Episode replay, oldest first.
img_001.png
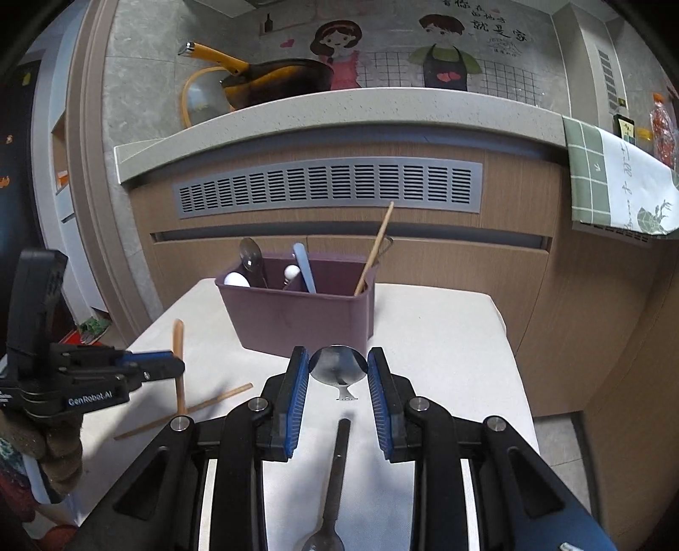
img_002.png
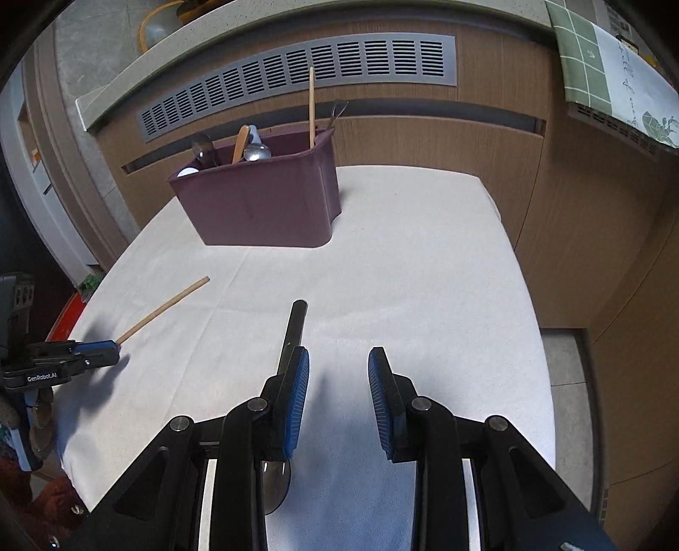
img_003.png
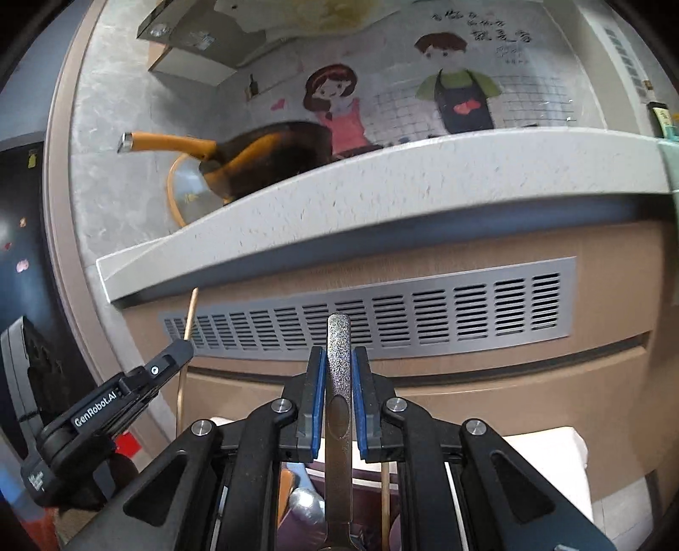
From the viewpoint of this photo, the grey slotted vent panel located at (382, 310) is 24 cm away.
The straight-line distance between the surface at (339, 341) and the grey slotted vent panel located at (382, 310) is 12 cm.
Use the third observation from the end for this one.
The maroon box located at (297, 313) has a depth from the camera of 28 cm.
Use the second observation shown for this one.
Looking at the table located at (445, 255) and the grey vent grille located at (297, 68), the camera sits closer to the table.
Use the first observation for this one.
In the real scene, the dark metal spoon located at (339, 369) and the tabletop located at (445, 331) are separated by 27 cm, point to point.
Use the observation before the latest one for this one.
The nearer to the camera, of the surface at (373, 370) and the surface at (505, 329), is the surface at (373, 370).
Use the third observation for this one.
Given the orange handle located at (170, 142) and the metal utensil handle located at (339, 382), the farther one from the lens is the orange handle.
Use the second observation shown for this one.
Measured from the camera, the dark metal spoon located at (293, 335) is 20 cm away.
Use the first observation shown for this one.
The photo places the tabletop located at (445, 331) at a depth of 34 cm.
